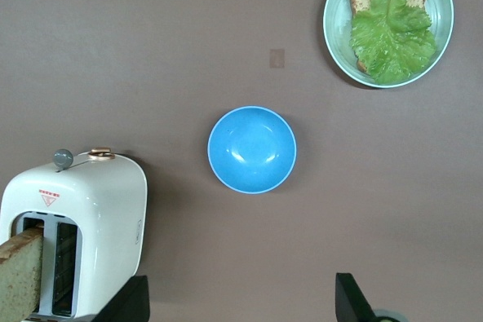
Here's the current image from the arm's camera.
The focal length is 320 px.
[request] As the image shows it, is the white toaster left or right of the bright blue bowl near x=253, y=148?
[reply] left
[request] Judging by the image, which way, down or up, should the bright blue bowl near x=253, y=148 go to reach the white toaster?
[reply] down
